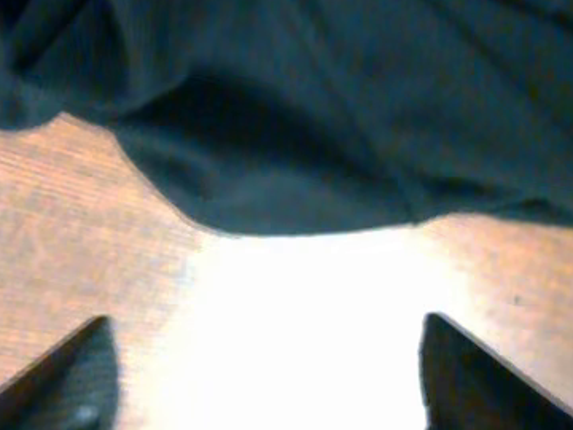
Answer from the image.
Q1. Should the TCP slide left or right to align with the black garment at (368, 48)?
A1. Right

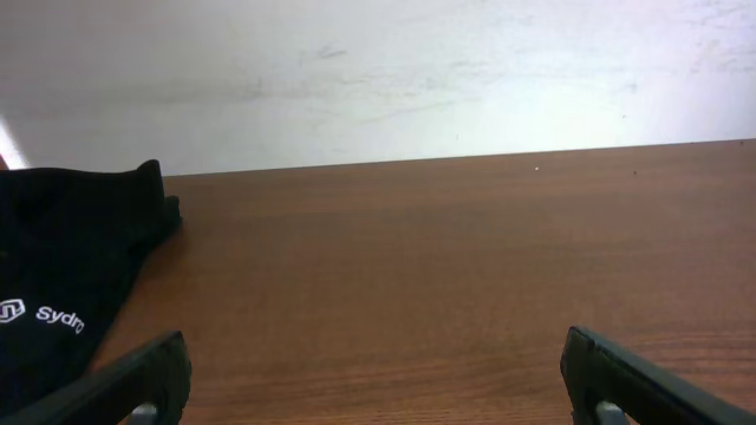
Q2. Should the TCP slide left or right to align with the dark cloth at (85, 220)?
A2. Left

